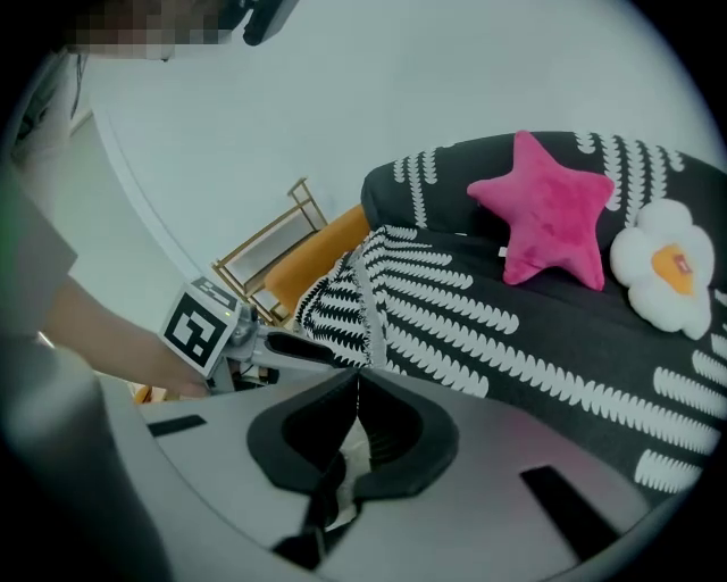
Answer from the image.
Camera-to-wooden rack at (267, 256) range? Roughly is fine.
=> approximately 1.11 metres
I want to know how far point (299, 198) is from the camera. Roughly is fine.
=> approximately 1.09 metres
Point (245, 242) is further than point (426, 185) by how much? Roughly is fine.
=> approximately 0.24 metres
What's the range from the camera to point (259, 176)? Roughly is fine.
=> approximately 0.95 metres
